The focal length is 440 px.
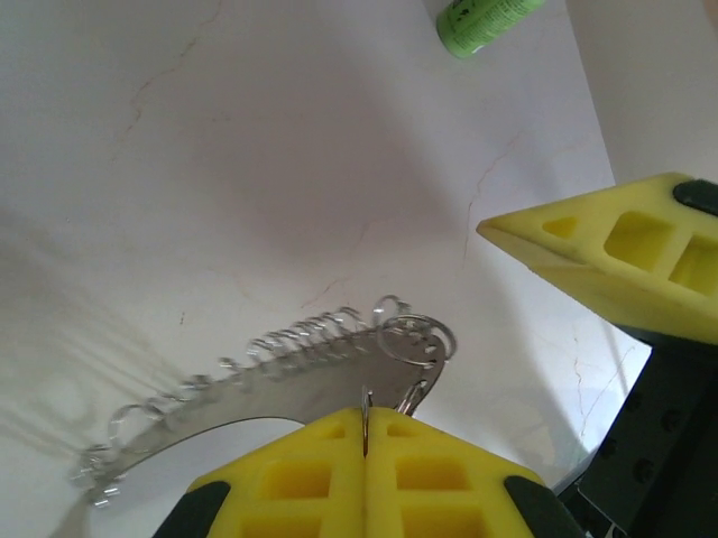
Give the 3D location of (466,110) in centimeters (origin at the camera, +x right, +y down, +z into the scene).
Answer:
(10.1, -15.1, 41.9)

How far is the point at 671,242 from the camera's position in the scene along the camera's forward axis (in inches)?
3.35

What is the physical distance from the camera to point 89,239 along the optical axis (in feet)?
0.748

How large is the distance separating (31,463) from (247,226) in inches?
6.31

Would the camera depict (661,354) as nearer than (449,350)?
Yes

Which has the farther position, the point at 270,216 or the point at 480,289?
the point at 480,289

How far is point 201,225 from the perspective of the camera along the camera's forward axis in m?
0.262

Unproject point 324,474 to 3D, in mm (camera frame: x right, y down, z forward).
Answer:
(-6, 34, 72)

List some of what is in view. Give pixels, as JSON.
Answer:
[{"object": "thin glittery silver keyring", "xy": [413, 337]}]

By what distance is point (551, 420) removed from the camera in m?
0.413

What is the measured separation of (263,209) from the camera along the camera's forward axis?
0.937ft

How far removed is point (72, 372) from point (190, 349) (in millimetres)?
56

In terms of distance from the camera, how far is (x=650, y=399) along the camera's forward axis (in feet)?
0.420

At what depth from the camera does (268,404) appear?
26.7 centimetres

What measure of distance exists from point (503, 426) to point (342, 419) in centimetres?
33.5

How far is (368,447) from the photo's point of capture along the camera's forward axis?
7.4 cm

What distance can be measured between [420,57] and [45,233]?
0.325 metres

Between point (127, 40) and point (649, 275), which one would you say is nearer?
point (649, 275)
